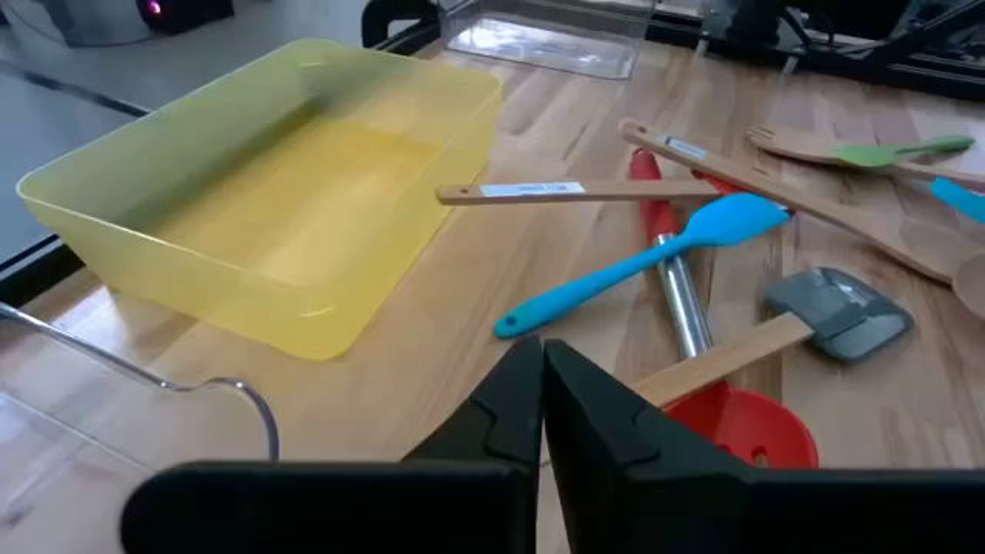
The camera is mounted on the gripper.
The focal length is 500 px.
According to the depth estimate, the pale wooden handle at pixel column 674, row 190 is 36 centimetres from the camera.
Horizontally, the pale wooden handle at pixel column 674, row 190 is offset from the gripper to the right.
